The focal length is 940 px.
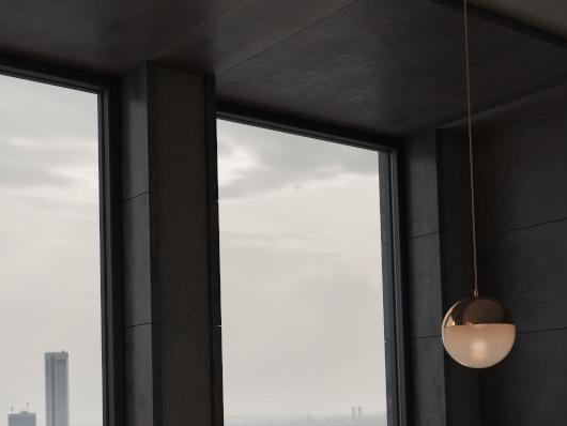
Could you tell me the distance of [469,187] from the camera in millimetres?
5767

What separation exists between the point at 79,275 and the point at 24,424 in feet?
2.40

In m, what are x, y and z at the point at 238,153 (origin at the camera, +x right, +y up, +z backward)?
(-0.24, 0.31, -5.07)

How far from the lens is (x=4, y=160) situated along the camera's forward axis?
13.9 ft

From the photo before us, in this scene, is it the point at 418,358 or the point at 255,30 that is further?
the point at 418,358

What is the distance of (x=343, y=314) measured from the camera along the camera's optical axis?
5.33 metres

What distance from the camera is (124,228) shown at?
14.7 ft

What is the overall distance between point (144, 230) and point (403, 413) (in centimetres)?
206

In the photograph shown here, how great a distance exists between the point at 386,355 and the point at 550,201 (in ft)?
4.11

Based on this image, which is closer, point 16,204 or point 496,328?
point 496,328

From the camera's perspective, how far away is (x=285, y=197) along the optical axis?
205 inches

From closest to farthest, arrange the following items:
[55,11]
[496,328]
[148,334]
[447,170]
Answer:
[496,328], [55,11], [148,334], [447,170]

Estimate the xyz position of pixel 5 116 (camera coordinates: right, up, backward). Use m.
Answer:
(-1.23, 0.42, -4.29)

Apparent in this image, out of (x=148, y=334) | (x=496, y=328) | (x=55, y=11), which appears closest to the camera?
(x=496, y=328)

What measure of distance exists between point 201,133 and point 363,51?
842mm

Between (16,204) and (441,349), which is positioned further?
(441,349)

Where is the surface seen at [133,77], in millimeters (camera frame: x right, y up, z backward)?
(-700, 620, -4542)

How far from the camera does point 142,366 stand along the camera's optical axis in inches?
166

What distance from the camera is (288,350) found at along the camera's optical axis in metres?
5.03

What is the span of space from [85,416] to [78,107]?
56.8 inches

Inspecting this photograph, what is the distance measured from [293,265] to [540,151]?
1537 mm

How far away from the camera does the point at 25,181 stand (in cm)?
429

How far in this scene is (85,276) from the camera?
437 cm
